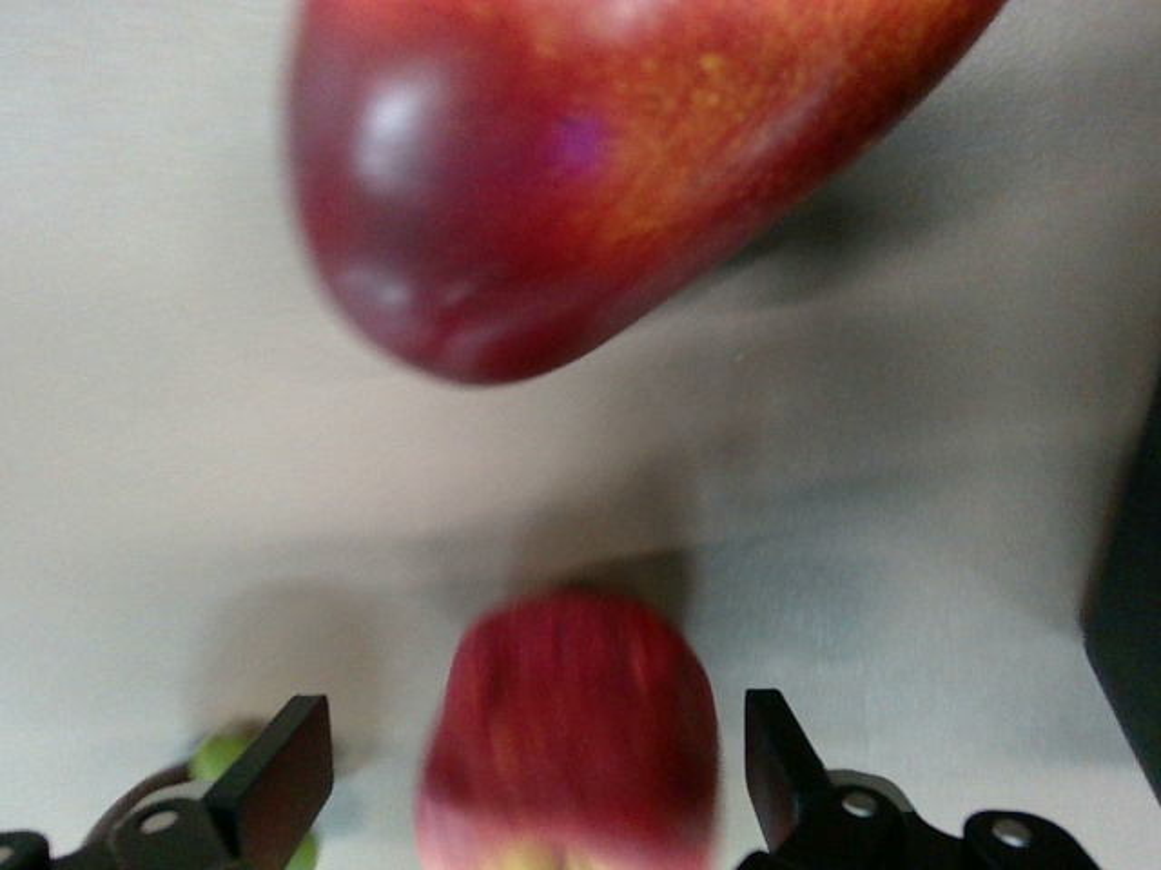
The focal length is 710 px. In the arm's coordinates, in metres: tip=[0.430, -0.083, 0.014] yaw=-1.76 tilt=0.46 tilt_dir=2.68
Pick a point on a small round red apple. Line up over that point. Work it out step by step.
Small round red apple: at (574, 751)
Spot straight below the gripper: (560, 624)
Offset right in the image ≈ 0.012 m
Offset up in the image ≈ 0.022 m (measured parallel to the ground, though from here the point appears below the landing spot)
Image right, in the arm's axes = (cos(yaw), sin(yaw)) = (cos(-1.76), sin(-1.76)) = (-0.188, -0.982)
Image up, in the arm's axes = (-sin(yaw), cos(yaw)) = (0.982, -0.188)
Move = offset right · image right + offset up · image up = 0.012 · (-0.188, -0.982) + 0.022 · (0.982, -0.188) = (0.019, -0.016) m
Target = tip + move = (0.430, -0.083) + (0.019, -0.016) = (0.449, -0.099) m
Length of the move = √(0.019² + (-0.016)²) = 0.025 m
Lined up before the move (within 0.02 m)? 0.025 ≥ 0.02, so no
